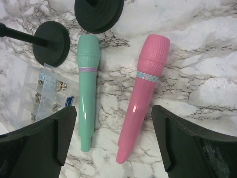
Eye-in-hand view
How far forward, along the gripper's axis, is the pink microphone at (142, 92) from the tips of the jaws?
roughly 2.6 inches
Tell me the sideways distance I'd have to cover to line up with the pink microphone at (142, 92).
right by 1.7 inches
